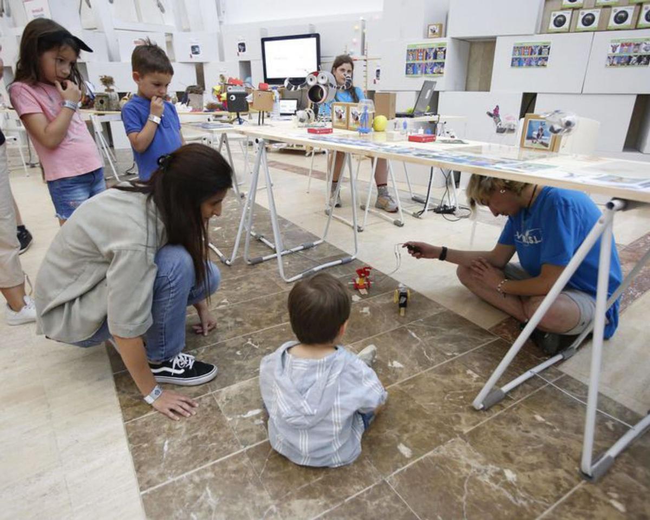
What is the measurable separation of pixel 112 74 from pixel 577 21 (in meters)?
5.98

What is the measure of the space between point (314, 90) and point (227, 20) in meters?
5.93

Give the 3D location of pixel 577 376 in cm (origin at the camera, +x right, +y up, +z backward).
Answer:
(88, -40, -139)

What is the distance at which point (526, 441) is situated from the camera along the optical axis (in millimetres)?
1132

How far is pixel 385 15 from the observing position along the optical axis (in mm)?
4305

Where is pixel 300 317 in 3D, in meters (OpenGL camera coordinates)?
(-0.06, -0.14, -0.99)

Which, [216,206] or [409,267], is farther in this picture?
[409,267]

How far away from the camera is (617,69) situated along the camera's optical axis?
3.07m

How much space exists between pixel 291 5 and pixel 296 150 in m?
2.33

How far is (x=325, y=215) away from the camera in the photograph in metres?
3.26

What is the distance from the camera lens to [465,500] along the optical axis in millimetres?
969

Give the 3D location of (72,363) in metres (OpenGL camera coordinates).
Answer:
(-0.93, -0.38, -1.49)

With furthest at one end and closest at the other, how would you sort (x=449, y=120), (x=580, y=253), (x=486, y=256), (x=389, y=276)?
(x=449, y=120), (x=389, y=276), (x=486, y=256), (x=580, y=253)

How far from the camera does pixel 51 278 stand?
3.83ft

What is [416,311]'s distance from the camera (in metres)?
1.82

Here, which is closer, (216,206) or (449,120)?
(216,206)

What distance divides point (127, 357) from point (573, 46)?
3828 millimetres

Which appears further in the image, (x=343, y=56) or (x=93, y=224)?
(x=343, y=56)

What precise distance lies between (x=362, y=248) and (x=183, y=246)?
156cm

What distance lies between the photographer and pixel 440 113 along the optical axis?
408 centimetres

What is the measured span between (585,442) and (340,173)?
6.03 ft

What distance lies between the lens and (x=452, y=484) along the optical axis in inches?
39.7

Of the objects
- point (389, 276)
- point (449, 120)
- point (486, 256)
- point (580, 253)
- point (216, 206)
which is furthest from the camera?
point (449, 120)
